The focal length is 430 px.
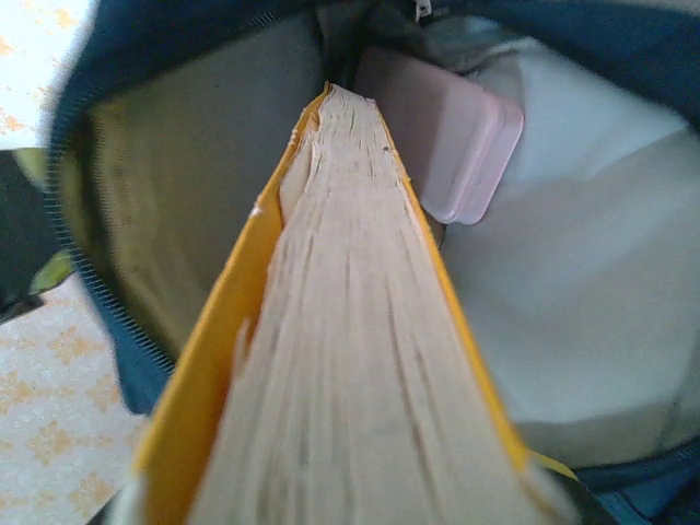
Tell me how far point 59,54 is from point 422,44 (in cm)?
47.4

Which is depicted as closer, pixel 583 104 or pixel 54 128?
pixel 54 128

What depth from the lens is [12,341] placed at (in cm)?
64.0

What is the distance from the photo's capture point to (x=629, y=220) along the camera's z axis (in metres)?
0.190

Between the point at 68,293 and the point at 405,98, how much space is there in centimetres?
66.9

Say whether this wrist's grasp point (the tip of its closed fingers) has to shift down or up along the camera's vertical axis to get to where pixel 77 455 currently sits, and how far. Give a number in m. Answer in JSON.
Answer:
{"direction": "down", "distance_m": 0.256}

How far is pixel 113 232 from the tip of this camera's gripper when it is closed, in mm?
88

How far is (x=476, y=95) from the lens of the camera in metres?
0.245

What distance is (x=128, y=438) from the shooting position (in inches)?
26.28

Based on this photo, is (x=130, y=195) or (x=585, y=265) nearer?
(x=130, y=195)

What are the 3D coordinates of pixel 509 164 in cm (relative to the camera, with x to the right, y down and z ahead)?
(8.6, -5.2, 23.7)

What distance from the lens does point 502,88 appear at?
241 mm

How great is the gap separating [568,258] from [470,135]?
8.7 cm

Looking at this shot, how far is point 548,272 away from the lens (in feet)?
0.730

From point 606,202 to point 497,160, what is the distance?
2.45 inches

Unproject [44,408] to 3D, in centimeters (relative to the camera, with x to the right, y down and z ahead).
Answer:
(-46.0, 22.2, 62.8)

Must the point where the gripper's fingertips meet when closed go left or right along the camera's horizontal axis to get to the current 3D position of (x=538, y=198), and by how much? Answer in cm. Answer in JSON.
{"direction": "right", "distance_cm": 9.6}

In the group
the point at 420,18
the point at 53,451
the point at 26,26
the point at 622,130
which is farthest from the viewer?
the point at 53,451

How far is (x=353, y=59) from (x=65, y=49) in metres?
0.381

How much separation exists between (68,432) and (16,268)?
2.020 ft

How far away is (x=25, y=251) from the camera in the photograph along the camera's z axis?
16.0 centimetres

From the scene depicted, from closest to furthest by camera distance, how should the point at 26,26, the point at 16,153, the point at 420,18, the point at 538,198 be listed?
1. the point at 16,153
2. the point at 538,198
3. the point at 420,18
4. the point at 26,26

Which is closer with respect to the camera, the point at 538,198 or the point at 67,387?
the point at 538,198

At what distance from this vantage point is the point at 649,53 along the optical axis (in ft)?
0.622

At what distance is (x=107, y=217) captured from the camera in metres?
0.122

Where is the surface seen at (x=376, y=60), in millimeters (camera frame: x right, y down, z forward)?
(19, -165, 354)

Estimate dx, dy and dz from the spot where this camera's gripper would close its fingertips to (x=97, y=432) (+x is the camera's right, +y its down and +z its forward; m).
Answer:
(-0.394, 0.231, 0.556)
